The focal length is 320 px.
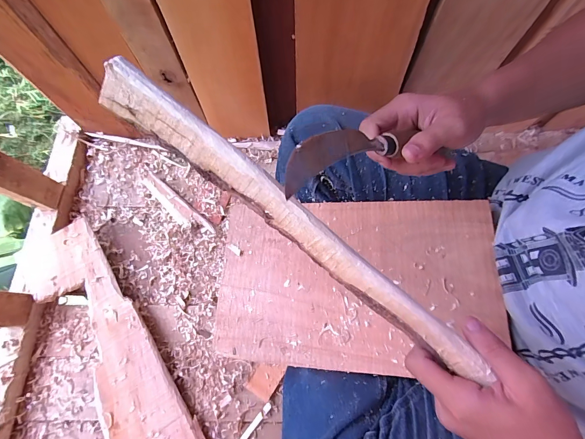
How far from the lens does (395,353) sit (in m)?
0.342

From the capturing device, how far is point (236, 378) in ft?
1.700

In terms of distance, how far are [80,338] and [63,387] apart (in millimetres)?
76

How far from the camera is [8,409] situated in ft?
1.608

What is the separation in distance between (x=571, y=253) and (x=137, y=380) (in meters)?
0.573

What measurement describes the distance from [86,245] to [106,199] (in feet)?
0.351

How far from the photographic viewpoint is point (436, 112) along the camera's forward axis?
266 mm

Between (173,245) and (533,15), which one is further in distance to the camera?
(173,245)

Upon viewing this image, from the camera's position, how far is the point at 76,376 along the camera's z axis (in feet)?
1.734

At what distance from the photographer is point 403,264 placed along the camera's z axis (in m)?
0.373

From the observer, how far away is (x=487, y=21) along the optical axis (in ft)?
1.348

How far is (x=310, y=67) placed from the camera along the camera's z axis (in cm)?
47.6

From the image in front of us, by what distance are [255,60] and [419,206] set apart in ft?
1.063

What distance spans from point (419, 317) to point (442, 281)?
6.00 inches

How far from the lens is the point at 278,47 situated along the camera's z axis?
1.586ft

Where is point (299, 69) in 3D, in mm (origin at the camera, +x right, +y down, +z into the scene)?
(10, -226, 476)

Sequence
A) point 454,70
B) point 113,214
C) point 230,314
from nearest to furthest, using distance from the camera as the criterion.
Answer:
point 230,314, point 454,70, point 113,214

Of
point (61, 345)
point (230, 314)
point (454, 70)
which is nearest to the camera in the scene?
point (230, 314)

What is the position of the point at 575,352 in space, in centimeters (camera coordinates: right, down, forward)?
(25.6, 12.0, 28.7)

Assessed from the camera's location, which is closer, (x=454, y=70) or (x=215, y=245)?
(x=454, y=70)

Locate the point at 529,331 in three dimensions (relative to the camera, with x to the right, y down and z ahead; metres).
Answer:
(0.232, 0.109, 0.310)

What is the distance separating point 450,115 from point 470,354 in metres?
0.186

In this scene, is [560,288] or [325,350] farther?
[325,350]
